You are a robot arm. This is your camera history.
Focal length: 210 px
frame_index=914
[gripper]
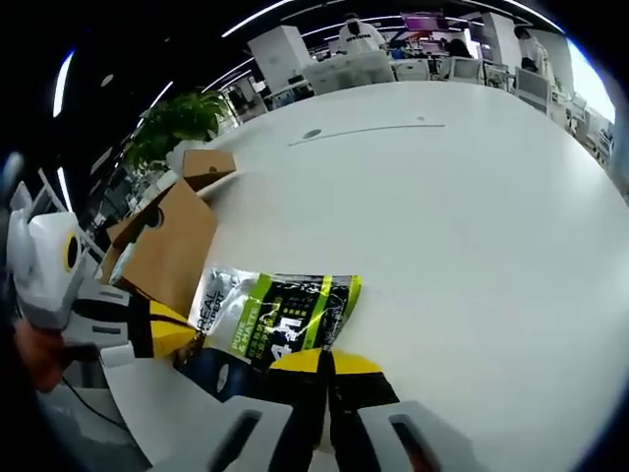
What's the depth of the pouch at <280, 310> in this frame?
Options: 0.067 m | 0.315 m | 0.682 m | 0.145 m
0.145 m
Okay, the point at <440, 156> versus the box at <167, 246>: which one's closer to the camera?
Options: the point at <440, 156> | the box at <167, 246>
the box at <167, 246>
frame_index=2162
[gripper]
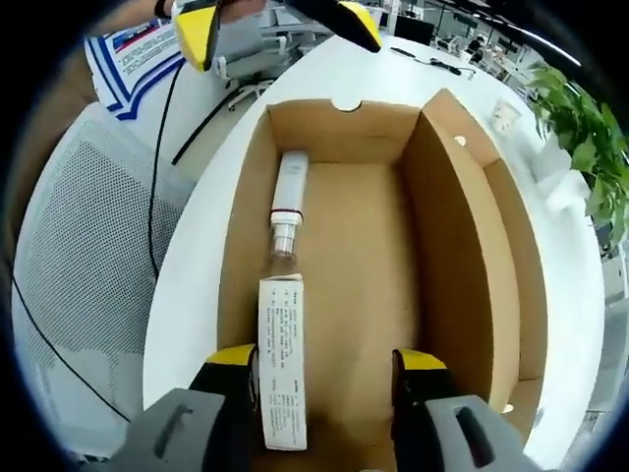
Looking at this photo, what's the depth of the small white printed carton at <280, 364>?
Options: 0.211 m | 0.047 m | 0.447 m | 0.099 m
0.099 m
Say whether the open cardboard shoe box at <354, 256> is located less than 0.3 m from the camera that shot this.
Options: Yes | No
Yes
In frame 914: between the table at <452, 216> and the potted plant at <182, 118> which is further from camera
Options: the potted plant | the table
the potted plant
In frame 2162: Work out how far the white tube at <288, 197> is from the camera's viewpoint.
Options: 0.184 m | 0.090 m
0.184 m
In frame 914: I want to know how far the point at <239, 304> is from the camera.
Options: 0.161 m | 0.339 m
0.161 m
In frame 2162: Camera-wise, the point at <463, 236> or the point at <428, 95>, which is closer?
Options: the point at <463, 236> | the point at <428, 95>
the point at <463, 236>
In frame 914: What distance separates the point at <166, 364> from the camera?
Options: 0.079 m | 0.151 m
0.151 m
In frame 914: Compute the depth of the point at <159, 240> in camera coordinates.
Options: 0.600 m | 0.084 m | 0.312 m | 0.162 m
0.162 m
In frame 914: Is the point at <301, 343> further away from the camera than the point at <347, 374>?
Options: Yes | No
Yes
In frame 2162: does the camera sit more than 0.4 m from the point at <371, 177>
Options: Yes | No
No
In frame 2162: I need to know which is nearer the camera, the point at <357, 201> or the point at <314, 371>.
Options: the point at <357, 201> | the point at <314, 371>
the point at <314, 371>
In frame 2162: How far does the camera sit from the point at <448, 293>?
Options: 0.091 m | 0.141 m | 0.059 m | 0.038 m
0.141 m
